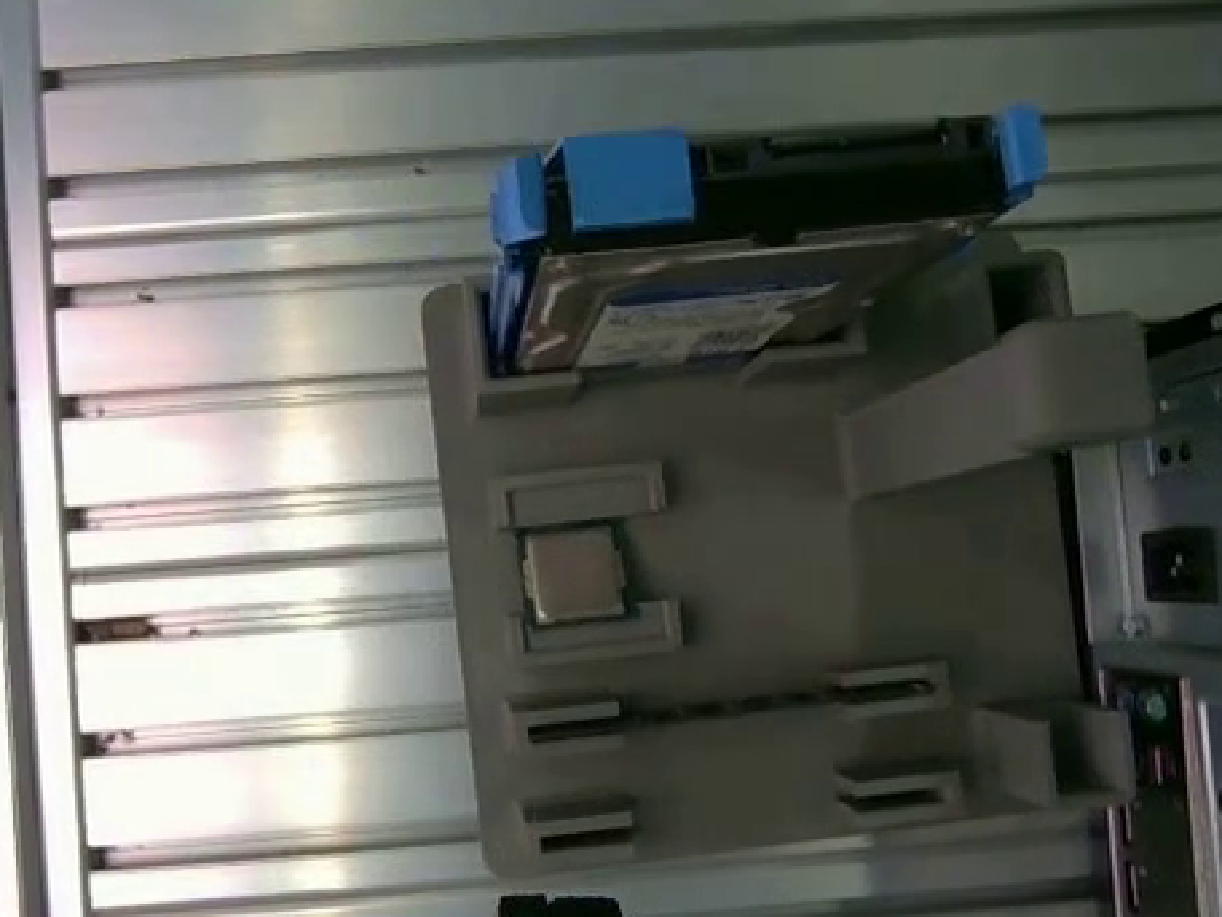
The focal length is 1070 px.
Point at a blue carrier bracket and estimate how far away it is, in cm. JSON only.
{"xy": [612, 180], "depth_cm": 22.2}
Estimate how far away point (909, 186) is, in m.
0.228
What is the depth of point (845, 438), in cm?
37.3
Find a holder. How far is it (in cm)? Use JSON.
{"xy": [732, 660], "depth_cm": 37.0}
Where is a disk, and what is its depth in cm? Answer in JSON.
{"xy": [706, 323], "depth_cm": 29.7}
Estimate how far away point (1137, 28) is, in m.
0.393
